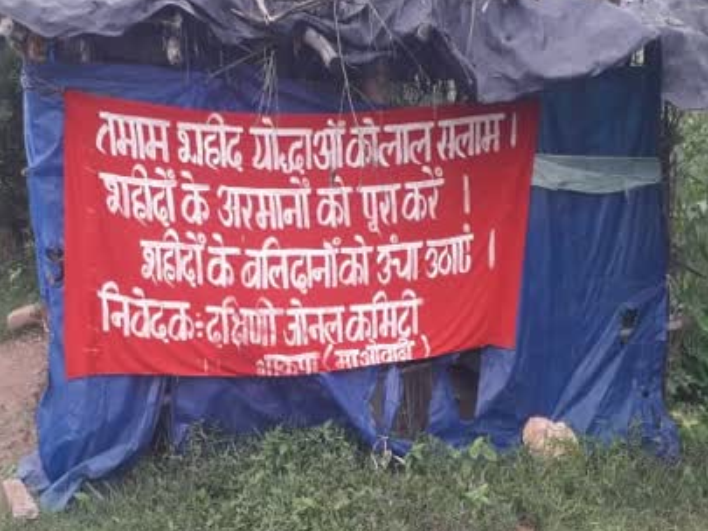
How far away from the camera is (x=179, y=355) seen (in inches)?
191

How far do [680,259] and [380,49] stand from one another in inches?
99.4

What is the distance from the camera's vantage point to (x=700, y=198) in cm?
629

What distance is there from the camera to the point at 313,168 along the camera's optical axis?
16.0 ft

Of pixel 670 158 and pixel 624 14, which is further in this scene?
pixel 670 158

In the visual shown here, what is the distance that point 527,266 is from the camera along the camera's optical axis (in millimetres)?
5147

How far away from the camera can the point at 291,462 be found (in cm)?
485

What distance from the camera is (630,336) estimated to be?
17.5 feet

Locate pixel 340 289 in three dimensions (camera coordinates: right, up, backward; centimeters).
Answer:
(-6, -10, -497)

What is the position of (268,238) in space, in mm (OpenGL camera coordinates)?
(-372, 118, -4873)

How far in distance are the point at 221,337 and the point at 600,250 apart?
5.89 ft

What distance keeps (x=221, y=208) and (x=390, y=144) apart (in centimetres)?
79

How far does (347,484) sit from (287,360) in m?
0.60

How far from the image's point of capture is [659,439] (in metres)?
5.33

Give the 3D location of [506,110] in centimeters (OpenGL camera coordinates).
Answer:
(68, 69, -505)

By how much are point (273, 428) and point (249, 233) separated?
0.88 metres

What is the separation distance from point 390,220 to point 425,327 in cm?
51

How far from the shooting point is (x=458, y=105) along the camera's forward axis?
4.99 m

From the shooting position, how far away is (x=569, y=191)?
5.15 meters
